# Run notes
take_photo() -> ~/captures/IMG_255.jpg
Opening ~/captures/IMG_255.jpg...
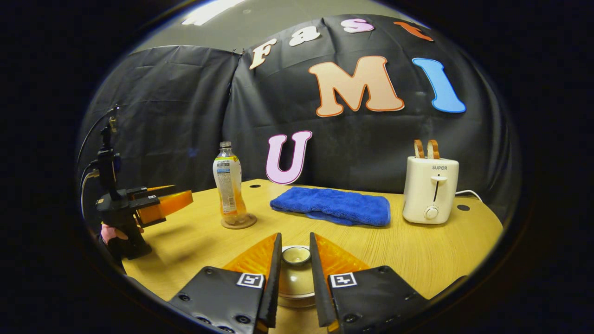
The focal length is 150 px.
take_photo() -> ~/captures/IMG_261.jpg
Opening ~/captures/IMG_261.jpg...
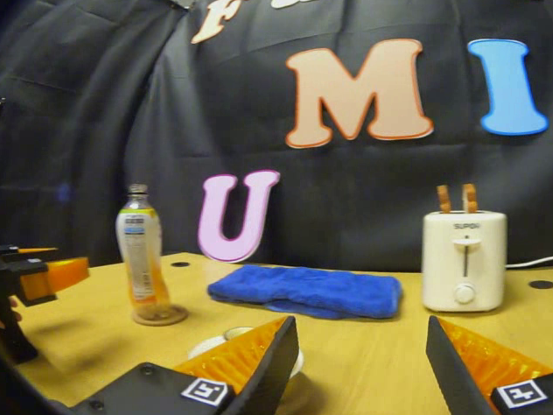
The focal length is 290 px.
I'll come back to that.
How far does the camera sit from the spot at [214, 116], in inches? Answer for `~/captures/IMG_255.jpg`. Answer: 35.8
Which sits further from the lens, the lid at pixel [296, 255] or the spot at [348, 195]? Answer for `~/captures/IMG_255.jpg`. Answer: spot at [348, 195]
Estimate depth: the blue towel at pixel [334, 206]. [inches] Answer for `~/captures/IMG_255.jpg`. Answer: 14.8
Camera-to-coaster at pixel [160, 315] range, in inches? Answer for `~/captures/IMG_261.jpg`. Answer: 16.0
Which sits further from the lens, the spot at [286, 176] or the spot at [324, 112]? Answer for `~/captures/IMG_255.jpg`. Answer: spot at [286, 176]
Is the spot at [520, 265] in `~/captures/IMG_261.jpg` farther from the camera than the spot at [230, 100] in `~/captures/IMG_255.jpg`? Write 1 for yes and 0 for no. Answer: 0
